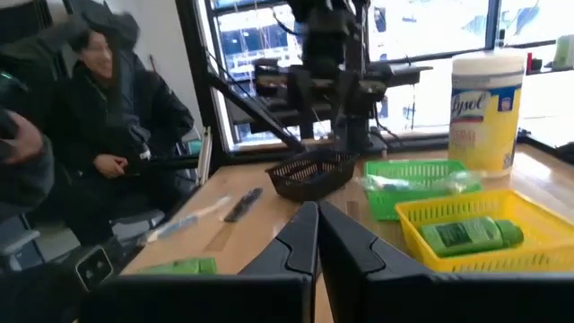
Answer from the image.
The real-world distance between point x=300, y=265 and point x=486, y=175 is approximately 56 cm.
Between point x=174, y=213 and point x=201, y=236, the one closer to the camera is point x=201, y=236.
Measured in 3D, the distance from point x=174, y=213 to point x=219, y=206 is 9 cm.
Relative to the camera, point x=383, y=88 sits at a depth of 44 cm.
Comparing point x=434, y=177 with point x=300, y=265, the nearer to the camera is point x=300, y=265.
